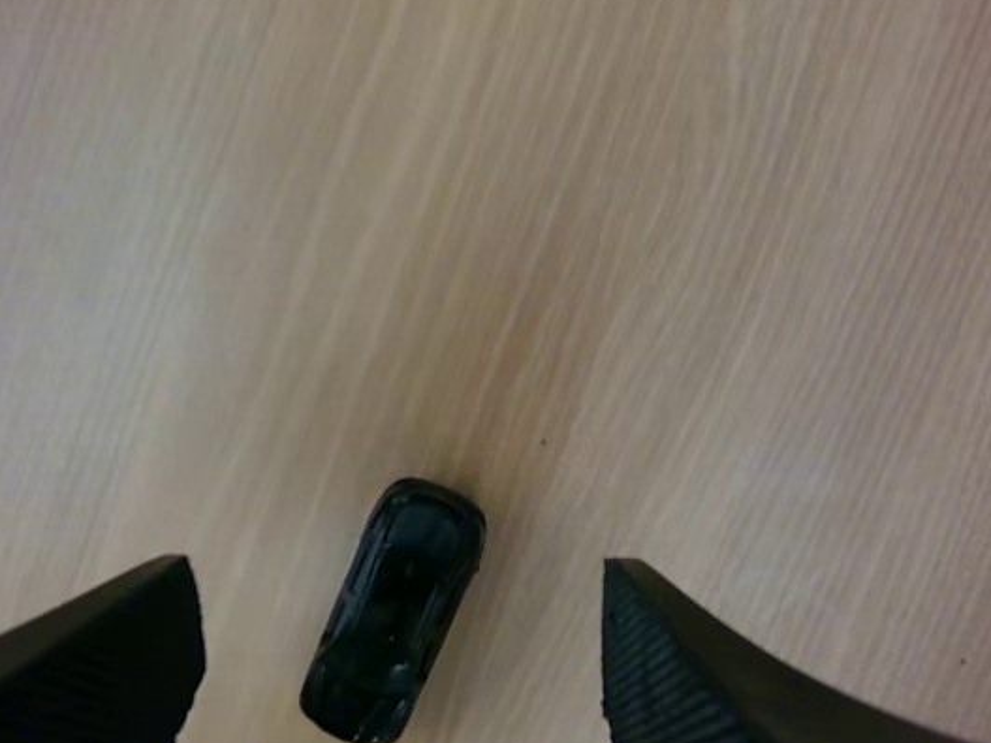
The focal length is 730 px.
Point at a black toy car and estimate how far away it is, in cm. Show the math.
Location: (414, 565)
Edge pixels: (336, 736), (447, 489)
Apparent size = √((447 − 336)² + (736 − 489)²) = 271 px
True size ≈ 6.4 cm
Depth = focal length × true size / apparent size = 730 × 6.4 / 271 = 17.2 cm
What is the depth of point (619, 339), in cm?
18.3
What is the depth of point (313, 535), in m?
0.19
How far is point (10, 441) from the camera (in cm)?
18.8
